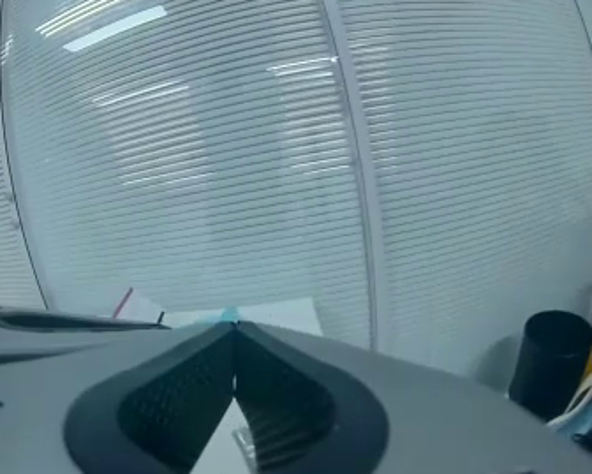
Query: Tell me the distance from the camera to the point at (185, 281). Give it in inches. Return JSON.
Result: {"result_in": 27.8}
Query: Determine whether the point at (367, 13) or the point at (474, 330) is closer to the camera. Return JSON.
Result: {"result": "point at (367, 13)"}
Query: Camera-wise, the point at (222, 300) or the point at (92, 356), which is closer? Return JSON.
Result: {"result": "point at (92, 356)"}
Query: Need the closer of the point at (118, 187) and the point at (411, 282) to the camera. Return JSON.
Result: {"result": "point at (118, 187)"}
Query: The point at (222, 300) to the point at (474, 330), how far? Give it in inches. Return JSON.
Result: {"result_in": 32.1}
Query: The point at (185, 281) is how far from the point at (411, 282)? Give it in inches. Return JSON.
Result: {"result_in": 24.9}
